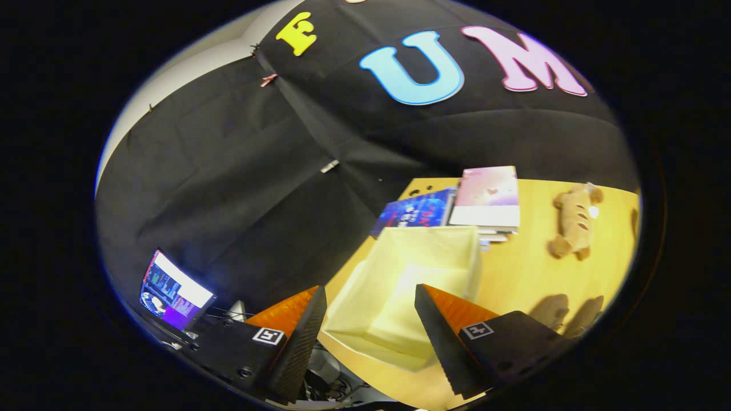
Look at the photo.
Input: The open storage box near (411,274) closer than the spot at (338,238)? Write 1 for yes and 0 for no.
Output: 1
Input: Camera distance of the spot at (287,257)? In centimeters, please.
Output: 87.4 cm.
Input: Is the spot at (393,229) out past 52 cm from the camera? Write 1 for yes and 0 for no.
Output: 0
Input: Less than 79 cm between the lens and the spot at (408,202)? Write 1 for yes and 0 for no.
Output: 1
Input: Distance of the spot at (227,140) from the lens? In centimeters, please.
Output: 69.8 cm.
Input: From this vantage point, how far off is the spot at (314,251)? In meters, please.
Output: 0.960 m.
